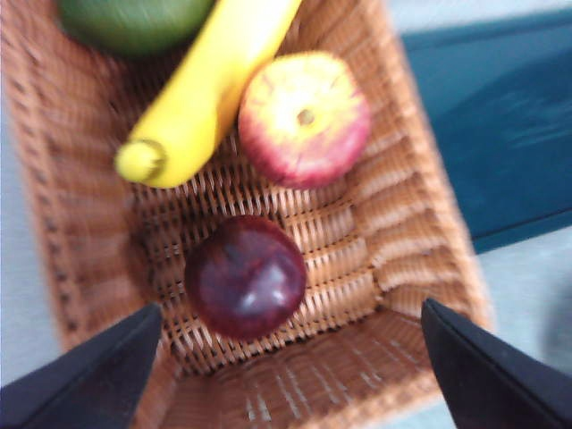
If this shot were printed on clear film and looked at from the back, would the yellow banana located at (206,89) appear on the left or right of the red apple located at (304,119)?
right
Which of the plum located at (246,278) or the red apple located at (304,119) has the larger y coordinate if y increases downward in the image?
the plum
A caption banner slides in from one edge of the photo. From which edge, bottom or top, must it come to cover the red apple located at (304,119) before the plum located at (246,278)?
top
